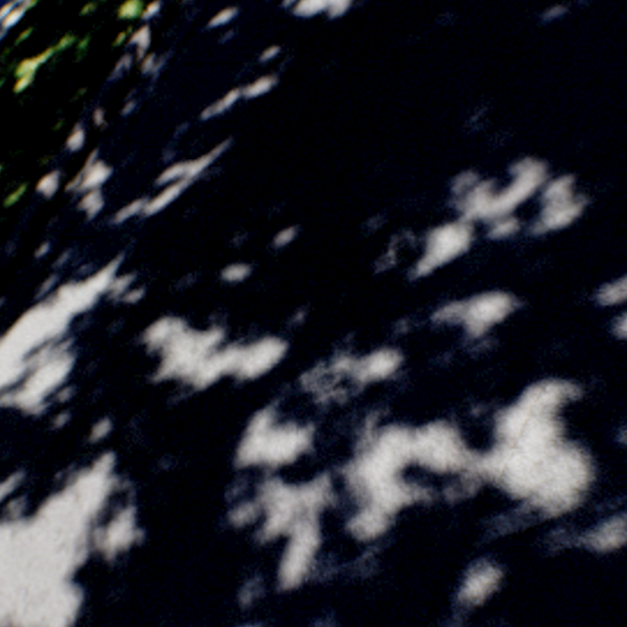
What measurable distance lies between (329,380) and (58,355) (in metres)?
2.28

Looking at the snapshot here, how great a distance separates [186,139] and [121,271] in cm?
112

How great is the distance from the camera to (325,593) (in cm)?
349

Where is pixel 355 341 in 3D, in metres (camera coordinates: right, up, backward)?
(0.24, -0.16, -4.06)

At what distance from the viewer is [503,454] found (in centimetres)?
336

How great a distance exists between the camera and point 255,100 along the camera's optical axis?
5.43m

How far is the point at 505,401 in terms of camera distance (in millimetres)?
3467

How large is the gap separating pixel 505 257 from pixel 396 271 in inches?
24.2

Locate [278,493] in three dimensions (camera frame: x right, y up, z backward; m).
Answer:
(-0.18, -0.97, -3.87)

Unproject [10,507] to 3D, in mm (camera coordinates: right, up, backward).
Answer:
(-1983, -1293, -4874)

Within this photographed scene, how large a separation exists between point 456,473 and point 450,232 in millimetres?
1351

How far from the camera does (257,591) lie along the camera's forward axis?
145 inches

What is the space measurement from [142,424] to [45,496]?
835 millimetres

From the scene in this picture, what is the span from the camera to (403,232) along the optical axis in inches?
166

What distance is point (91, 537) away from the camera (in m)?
4.40

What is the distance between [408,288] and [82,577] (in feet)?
8.31

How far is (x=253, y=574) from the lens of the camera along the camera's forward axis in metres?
3.73

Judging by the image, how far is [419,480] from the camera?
11.5 feet
